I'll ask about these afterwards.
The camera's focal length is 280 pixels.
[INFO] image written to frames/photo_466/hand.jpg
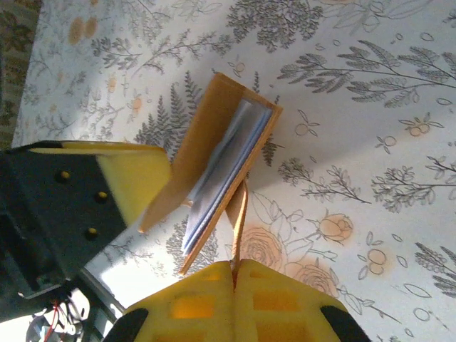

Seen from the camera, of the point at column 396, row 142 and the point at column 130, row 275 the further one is the point at column 130, row 275.
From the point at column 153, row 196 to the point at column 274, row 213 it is 3 inches.
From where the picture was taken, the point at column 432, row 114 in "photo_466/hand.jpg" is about 6 inches away.
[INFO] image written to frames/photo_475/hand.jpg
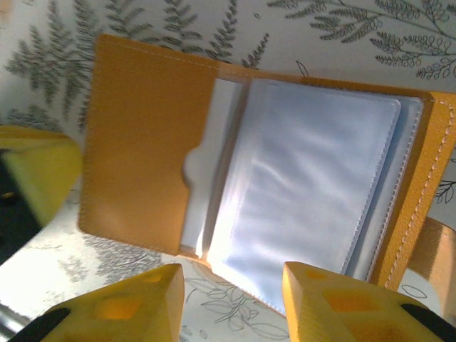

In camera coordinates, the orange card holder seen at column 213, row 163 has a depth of 5 inches.
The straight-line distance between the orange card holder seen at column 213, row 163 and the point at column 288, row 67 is 2 inches.
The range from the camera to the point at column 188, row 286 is 6 inches.
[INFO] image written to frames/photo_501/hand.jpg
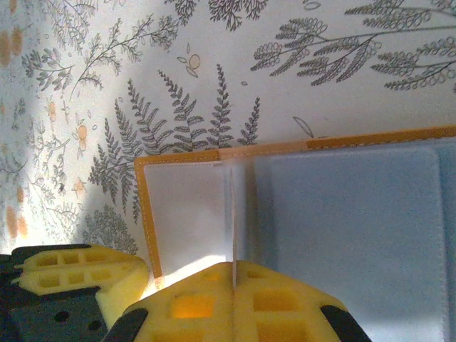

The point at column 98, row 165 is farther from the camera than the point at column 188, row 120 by 2 inches.
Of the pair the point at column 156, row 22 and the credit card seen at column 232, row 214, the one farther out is the point at column 156, row 22.
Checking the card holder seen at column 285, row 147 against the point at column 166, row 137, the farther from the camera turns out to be the point at column 166, row 137.
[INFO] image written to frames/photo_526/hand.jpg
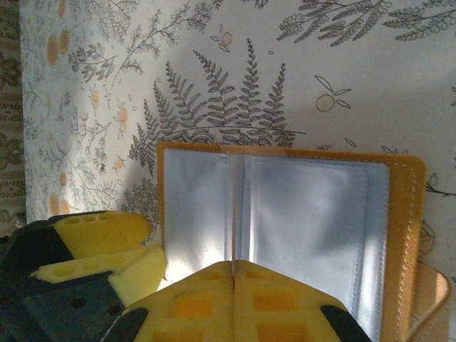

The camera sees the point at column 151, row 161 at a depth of 9 inches.
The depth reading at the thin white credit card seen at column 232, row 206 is 6 inches.
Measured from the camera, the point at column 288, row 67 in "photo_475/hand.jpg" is 5 inches away.
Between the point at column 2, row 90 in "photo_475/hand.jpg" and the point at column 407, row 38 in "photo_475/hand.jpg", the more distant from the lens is the point at column 2, row 90 in "photo_475/hand.jpg".
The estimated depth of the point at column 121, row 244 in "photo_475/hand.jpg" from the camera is 7 inches.
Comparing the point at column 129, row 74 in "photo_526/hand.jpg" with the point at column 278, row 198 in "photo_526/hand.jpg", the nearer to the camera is the point at column 278, row 198 in "photo_526/hand.jpg".
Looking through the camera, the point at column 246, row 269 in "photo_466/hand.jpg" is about 3 inches away.
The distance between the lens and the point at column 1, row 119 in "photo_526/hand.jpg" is 19 inches.
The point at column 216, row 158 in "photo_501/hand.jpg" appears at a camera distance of 5 inches.
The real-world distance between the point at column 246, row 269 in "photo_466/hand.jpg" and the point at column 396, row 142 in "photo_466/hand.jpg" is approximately 5 inches.
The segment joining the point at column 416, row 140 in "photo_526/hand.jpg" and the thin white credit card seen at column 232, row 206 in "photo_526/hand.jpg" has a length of 4 inches.
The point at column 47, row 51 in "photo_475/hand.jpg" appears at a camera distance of 6 inches.
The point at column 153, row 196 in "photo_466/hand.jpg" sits 5 inches from the camera.
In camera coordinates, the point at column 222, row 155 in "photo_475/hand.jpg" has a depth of 5 inches.
